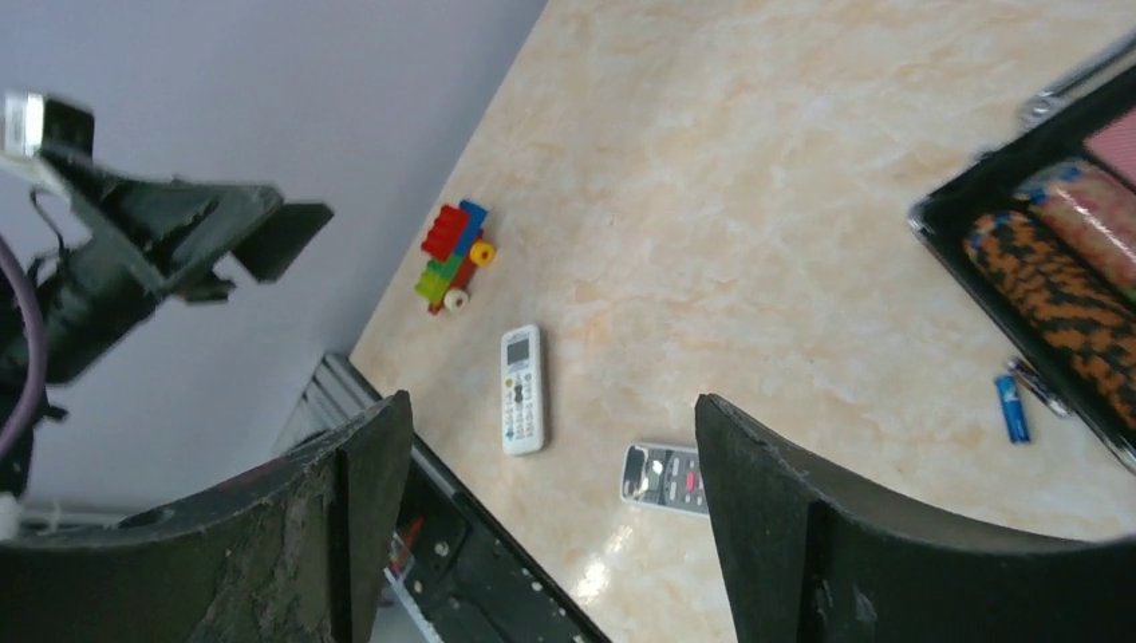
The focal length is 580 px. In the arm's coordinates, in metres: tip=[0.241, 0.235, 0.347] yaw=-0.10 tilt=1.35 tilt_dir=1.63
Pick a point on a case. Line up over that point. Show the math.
Case: pixel (1091, 97)
Spot straight below the gripper: (833, 520)
Error right in the image ~ 0.205 m
Error up in the image ~ 0.237 m
Image right, in the arm's axes = (cos(yaw), sin(yaw)) = (cos(-0.10), sin(-0.10)) = (0.995, -0.100)
Image up, in the arm's axes = (-sin(yaw), cos(yaw)) = (0.100, 0.995)
Move = error right * image right + error up * image up = 0.205 * (0.995, -0.100) + 0.237 * (0.100, 0.995) = (0.228, 0.215) m
Goal = tip + move = (0.241, 0.235) + (0.228, 0.215) = (0.469, 0.450) m
Length of the move = sqrt(0.228**2 + 0.215**2) = 0.313 m
Lined up before the move (within 0.02 m)? 0.313 >= 0.02, so no
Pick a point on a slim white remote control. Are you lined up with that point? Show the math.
Slim white remote control: pixel (523, 367)
Spot straight below the gripper: (833, 520)
Error right in the image ~ -0.266 m
Error up in the image ~ 0.163 m
Image right, in the arm's axes = (cos(yaw), sin(yaw)) = (cos(-0.10), sin(-0.10)) = (0.995, -0.100)
Image up, in the arm's axes = (-sin(yaw), cos(yaw)) = (0.100, 0.995)
Move = error right * image right + error up * image up = -0.266 * (0.995, -0.100) + 0.163 * (0.100, 0.995) = (-0.248, 0.189) m
Goal = tip + move = (0.241, 0.235) + (-0.248, 0.189) = (-0.007, 0.424) m
Length of the move = sqrt((-0.248)**2 + 0.189**2) = 0.312 m
Lined up (within 0.02 m)? 0.312 >= 0.02, so no
